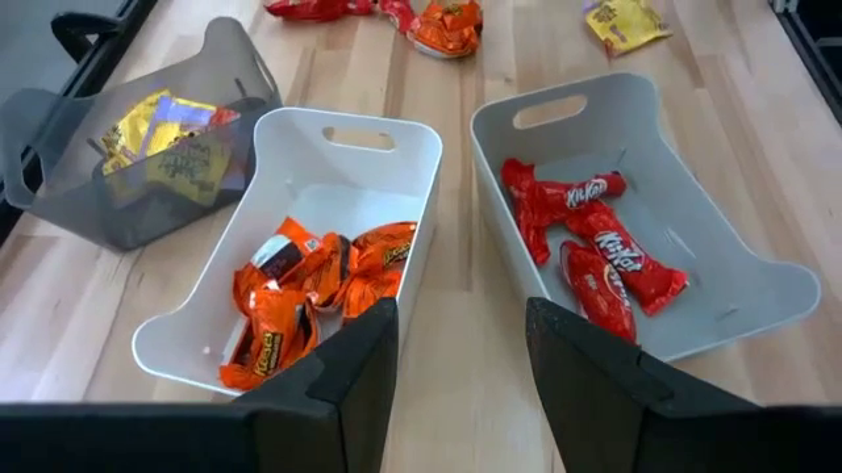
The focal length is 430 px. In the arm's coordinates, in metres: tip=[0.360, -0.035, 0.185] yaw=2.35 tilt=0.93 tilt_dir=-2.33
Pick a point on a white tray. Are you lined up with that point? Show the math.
White tray: pixel (316, 209)
Spot straight below the gripper: (458, 434)
Offset right in the image ≈ -0.110 m
Offset up in the image ≈ 0.172 m
Image right, in the arm's axes = (cos(yaw), sin(yaw)) = (cos(2.35), sin(2.35)) = (-0.703, 0.711)
Image up, in the arm's axes = (-sin(yaw), cos(yaw)) = (-0.711, -0.703)
Move = offset right × image right + offset up × image up = -0.110 × (-0.703, 0.711) + 0.172 × (-0.711, -0.703) = (-0.045, -0.199) m
Target = tip + move = (0.360, -0.035) + (-0.045, -0.199) = (0.315, -0.234) m
Distance to move = √((-0.045)² + (-0.199)²) = 0.204 m
Lined up (within 0.02 m)? 0.204 ≥ 0.02, so no
